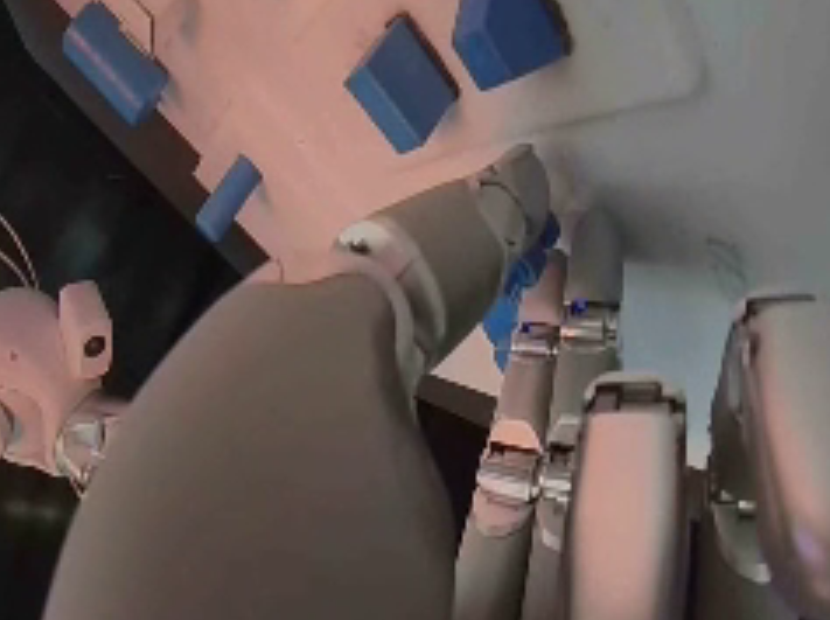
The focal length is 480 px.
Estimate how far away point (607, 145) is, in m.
0.106
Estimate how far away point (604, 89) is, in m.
0.091
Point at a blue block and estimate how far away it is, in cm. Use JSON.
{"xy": [400, 85], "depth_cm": 10.6}
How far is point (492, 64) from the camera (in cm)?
8.1
